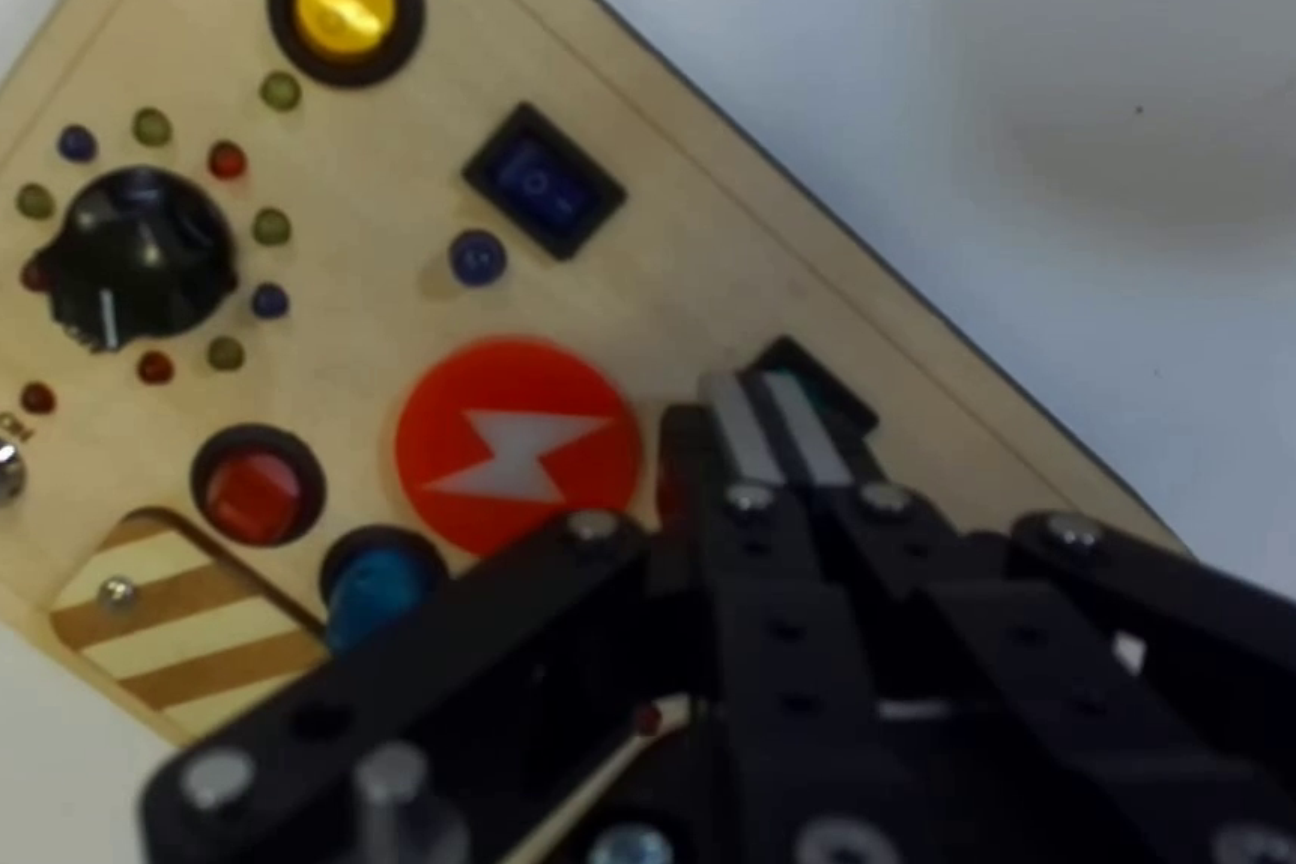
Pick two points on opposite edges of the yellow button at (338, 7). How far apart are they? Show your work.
True size ≈ 1.5 cm
Opposite edges: (293, 7), (396, 7)
Size in the image = 396 − 293 = 103 px
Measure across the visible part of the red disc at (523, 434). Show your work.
True size ≈ 3.9 cm
Opposite edges: (399, 475), (625, 402)
Size in the image = √((625 − 399)² + (475 − 402)²) = 237 px
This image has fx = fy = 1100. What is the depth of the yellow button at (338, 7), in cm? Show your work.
Distance = focal length × true size / size in the image = 1100 × 1.5 / 103 = 16.0 cm
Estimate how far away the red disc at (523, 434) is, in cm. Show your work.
Distance = focal length × true size / size in the image = 1100 × 3.9 / 237 = 18.1 cm
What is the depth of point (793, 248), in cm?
16.5
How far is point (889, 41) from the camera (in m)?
0.18
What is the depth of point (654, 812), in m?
0.09
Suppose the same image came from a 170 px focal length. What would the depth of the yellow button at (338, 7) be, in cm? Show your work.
Distance = focal length × true size / size in the image = 170 × 1.5 / 103 = 2.5 cm
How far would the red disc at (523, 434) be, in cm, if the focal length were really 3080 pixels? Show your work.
Distance = focal length × true size / size in the image = 3080 × 3.9 / 237 = 50.7 cm
